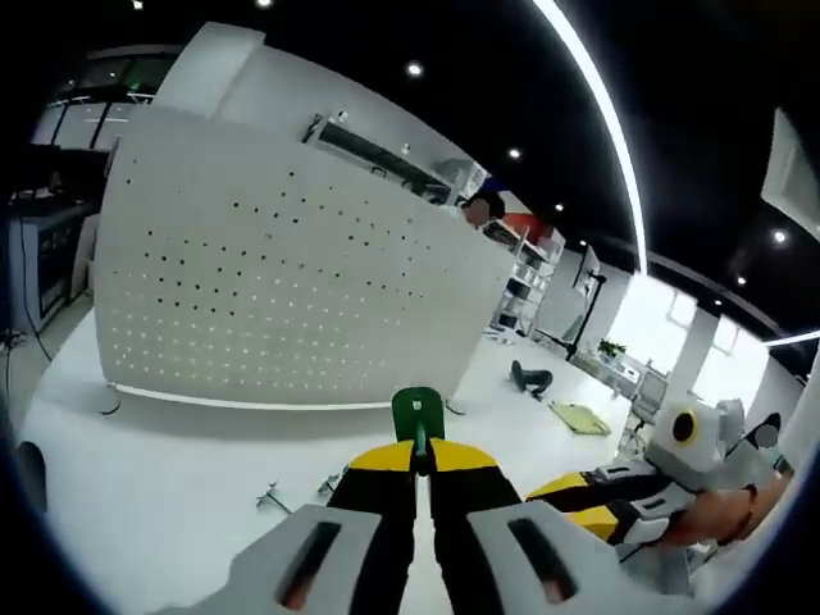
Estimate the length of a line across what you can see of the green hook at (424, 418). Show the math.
Physical size ≈ 2.5 cm
Endpoints: (394, 421), (444, 417)
Size in the image = √((444 − 394)² + (421 − 417)²) = 50 px
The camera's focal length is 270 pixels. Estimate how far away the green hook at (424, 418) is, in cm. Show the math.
Distance from the camera = focal length × physical size / size in the image = 270 × 2.5 / 50 = 13.5 cm
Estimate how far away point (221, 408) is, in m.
0.307
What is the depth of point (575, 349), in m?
1.915
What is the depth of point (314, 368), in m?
0.385
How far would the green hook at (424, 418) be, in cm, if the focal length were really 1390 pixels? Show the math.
Distance from the camera = focal length × physical size / size in the image = 1390 × 2.5 / 50 = 69.5 cm
